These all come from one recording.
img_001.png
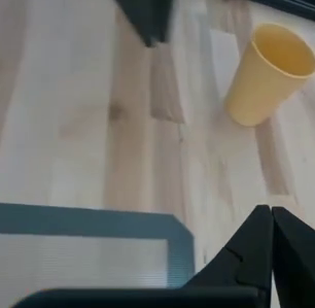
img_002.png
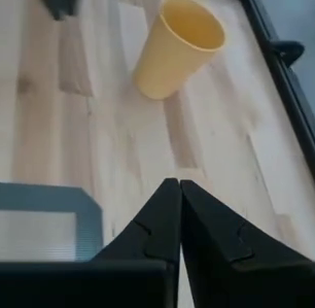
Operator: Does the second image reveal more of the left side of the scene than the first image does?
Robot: no
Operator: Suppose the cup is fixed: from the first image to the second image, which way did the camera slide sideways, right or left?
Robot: right
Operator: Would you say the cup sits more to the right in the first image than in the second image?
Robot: yes
